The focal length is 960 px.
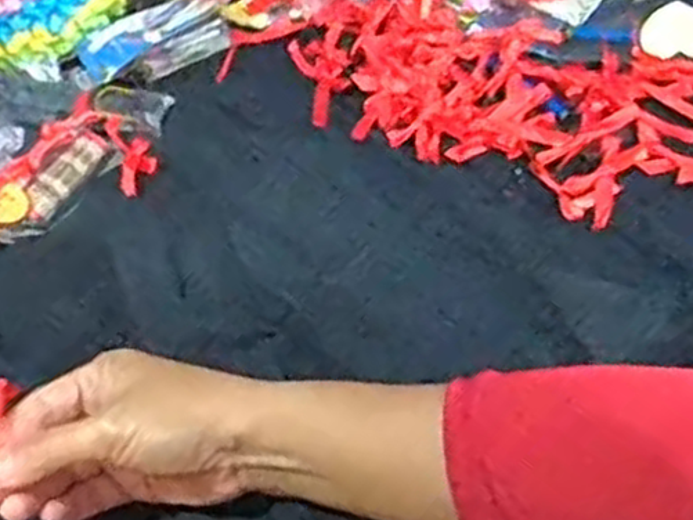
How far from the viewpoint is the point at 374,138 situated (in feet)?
1.927

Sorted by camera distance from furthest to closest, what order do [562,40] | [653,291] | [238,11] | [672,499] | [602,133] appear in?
[238,11], [562,40], [602,133], [653,291], [672,499]

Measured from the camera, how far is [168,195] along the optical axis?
0.594m

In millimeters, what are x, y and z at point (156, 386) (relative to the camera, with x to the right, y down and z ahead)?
(-86, 57, 448)

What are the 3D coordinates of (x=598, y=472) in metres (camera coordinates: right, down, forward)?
(0.105, 0.088, 0.398)

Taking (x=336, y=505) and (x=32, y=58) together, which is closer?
(x=336, y=505)

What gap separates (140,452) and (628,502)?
206 mm

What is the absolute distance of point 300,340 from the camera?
515 mm

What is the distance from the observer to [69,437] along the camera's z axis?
42.0cm

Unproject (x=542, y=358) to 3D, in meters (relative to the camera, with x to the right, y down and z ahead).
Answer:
(0.102, 0.051, 0.495)

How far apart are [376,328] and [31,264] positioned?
20.9 centimetres

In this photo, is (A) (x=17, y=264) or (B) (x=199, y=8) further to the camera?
(B) (x=199, y=8)

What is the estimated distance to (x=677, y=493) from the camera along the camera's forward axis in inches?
15.21

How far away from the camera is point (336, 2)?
2.199 feet

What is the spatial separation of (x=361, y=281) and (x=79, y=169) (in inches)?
7.85

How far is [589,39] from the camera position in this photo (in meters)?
0.624

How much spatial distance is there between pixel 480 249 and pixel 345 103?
146 mm

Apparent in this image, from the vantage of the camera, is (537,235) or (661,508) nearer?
(661,508)

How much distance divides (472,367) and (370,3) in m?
0.293

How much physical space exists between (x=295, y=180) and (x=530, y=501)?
25.8 cm

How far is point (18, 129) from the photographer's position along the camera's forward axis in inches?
25.16

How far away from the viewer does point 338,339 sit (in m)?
0.514

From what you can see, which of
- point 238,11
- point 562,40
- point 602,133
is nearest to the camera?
point 602,133
